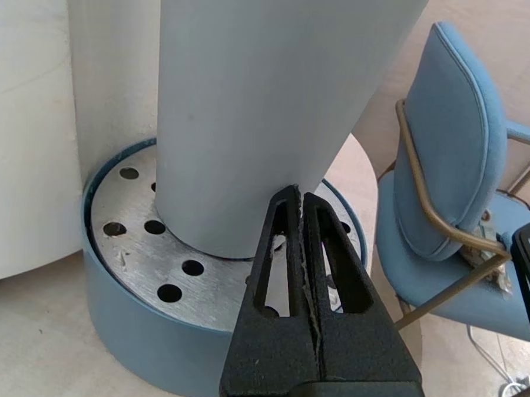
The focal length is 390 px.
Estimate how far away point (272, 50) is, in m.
0.100
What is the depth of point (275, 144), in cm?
11.9
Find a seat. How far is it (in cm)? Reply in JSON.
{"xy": [440, 180], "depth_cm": 64.9}
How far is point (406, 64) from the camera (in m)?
1.016
